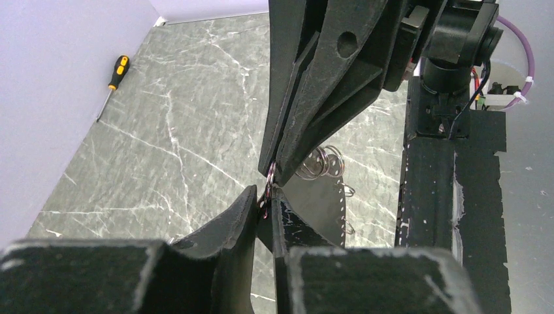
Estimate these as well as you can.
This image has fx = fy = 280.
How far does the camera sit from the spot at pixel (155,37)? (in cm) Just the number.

78.8

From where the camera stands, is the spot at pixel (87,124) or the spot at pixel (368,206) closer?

spot at pixel (368,206)

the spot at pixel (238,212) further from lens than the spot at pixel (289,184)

no

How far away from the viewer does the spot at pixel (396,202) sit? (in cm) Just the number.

39.2

